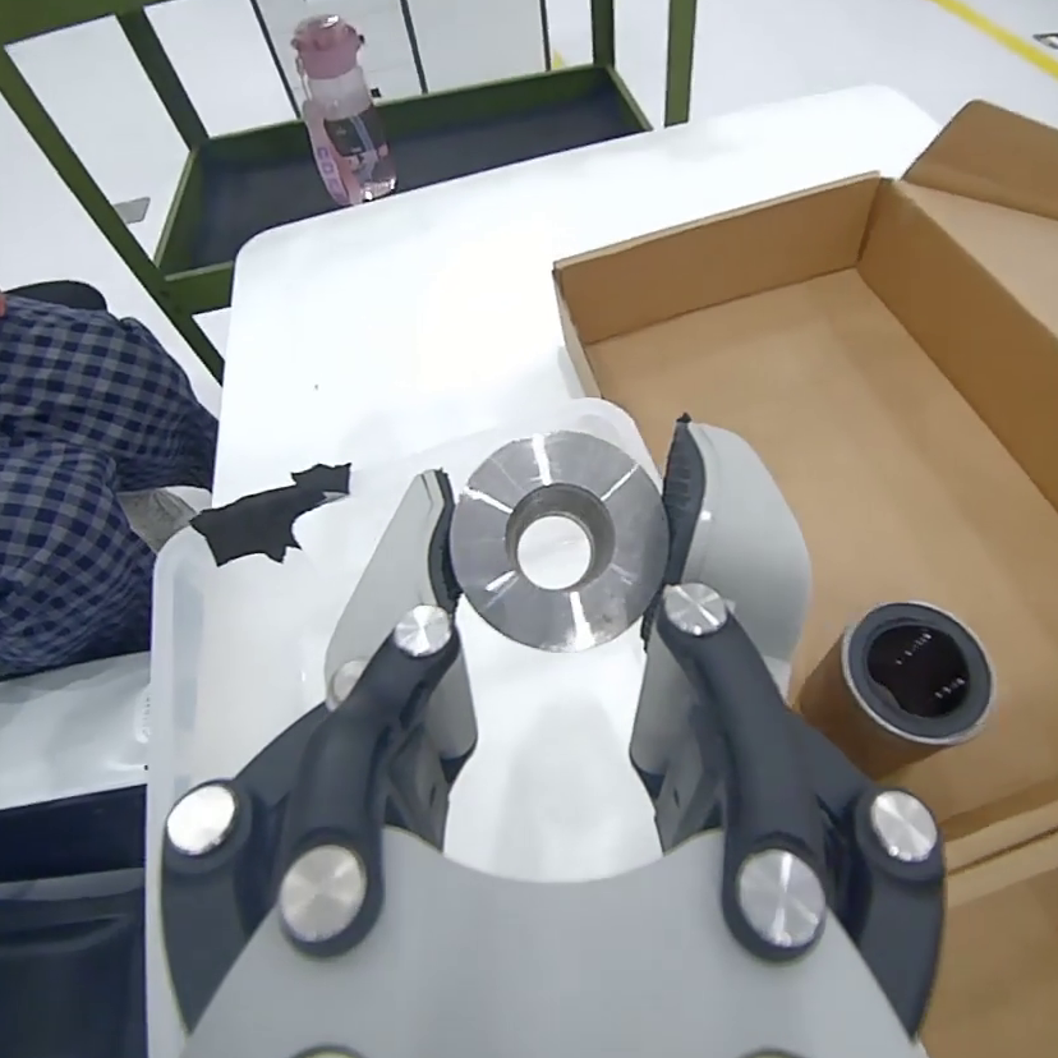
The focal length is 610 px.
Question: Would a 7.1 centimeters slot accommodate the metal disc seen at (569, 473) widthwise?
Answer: Yep

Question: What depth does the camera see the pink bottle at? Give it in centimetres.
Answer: 77

